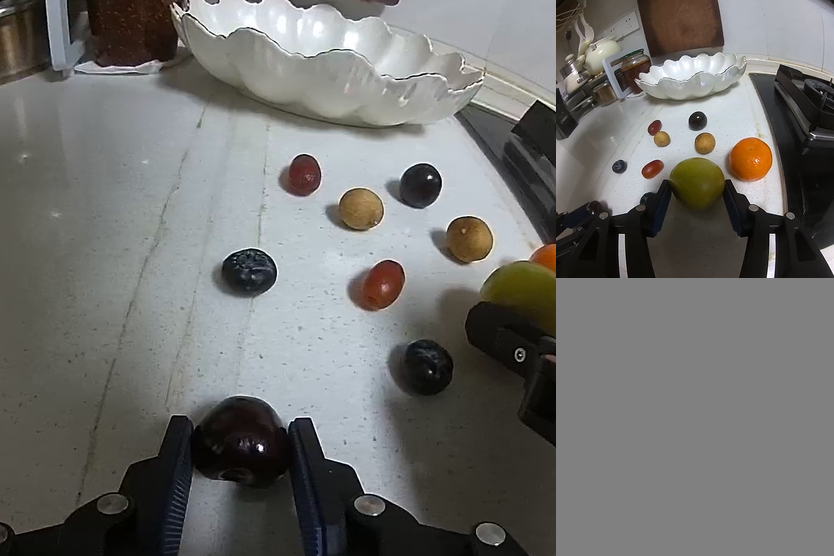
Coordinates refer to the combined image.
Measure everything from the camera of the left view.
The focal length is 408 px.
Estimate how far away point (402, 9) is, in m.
0.365
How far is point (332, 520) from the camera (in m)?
0.075
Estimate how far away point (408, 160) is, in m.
0.267
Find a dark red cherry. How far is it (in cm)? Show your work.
Position in the image: (242, 445)
Opposite edges: (236, 483), (250, 396)
Span in pixels = √((250 - 236)² + (483 - 396)²) = 88 px
Real span ≈ 2.6 cm
Distance from the camera = focal length × real span / span in pixels = 408 × 2.6 / 88 = 12.1 cm
